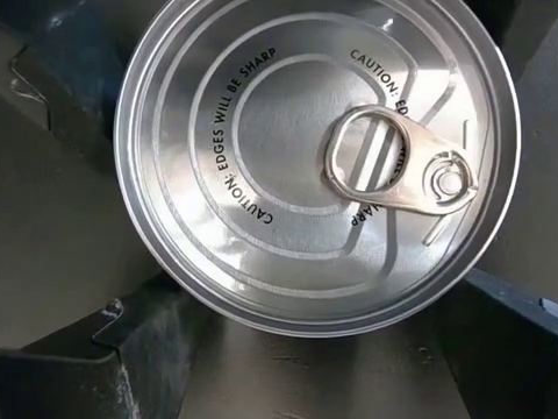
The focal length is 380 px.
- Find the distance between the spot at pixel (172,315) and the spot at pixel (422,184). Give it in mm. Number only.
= 59
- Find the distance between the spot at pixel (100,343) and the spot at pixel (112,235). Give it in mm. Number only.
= 58
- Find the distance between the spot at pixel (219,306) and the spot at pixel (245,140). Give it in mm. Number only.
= 37
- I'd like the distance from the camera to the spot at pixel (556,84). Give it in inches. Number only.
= 4.4
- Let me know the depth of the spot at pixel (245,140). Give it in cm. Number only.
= 8.6
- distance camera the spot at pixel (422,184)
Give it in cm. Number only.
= 8.0
